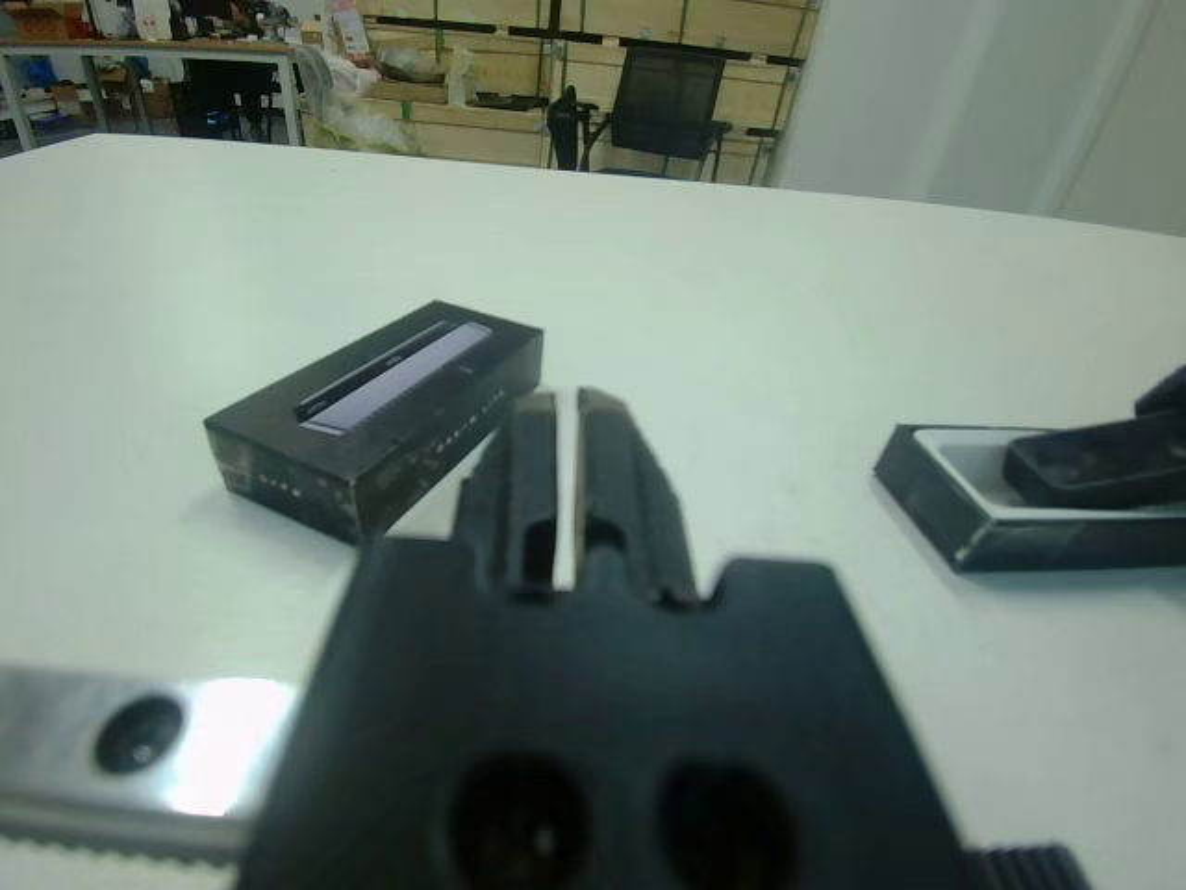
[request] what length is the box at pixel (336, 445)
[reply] It measures roughly 12.2cm.
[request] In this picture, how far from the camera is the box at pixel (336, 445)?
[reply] It's roughly 15.6cm from the lens.
